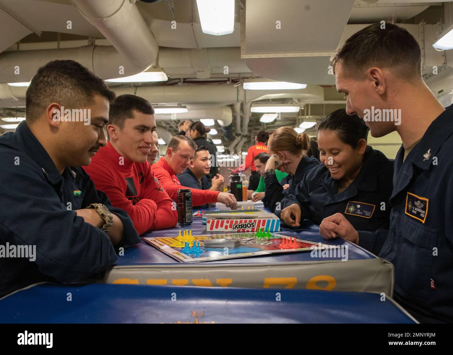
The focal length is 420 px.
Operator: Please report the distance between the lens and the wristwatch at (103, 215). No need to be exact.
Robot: approximately 1.18 metres
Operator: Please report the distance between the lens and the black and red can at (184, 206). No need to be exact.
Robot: approximately 1.79 metres
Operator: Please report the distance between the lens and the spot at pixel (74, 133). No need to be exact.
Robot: approximately 1.18 metres
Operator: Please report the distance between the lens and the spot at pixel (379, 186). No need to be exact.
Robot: approximately 1.51 metres
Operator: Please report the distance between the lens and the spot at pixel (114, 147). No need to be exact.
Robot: approximately 1.69 metres
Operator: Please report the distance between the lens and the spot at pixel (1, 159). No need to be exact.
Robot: approximately 1.03 metres
